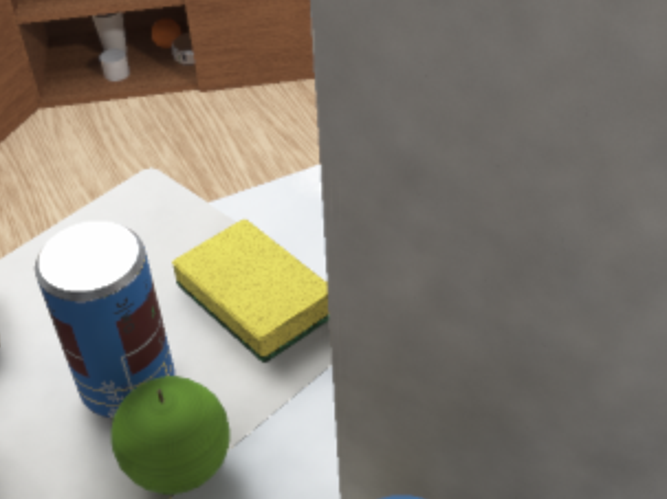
Say whether the sponge at <254, 289> sits closer to the lens than the can at <104, 311> does.
[a] Yes
[b] No
Answer: [b] No
Say whether point <379, 205> is located less than 200 mm from the camera that shot this.
[a] No
[b] Yes
Answer: [a] No
whats closer to the camera point <95, 383> or point <441, 469>
[a] point <95, 383>
[b] point <441, 469>
Answer: [b] point <441, 469>
How far does the camera sit from point <362, 31>?
[a] 174 mm
[b] 347 mm
Answer: [b] 347 mm
Is the camera more than 280 mm away from point <172, 427>?
[a] Yes
[b] No
Answer: [a] Yes
What is the depth value of point <58, 256>?
[a] 1006 mm
[b] 1734 mm
[c] 584 mm
Answer: [c] 584 mm
